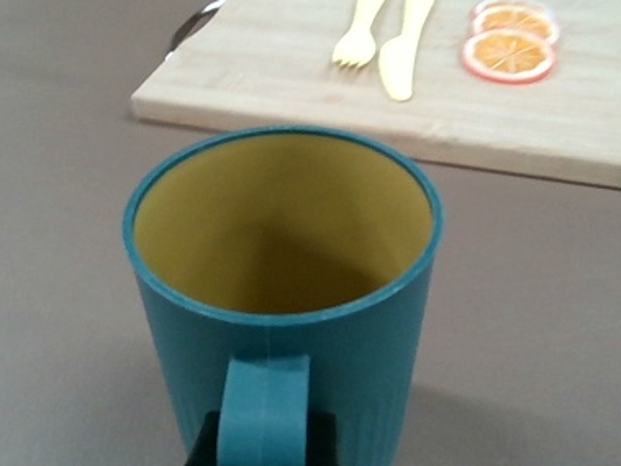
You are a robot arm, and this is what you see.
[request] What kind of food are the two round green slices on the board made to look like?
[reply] They're orange, not green; citrus slices
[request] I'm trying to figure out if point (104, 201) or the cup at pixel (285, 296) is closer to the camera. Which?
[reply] cup at pixel (285, 296)
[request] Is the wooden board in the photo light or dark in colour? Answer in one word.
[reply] Light
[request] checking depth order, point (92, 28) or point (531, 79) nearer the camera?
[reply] point (531, 79)
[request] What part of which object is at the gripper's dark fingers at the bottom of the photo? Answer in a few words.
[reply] The mug's handle
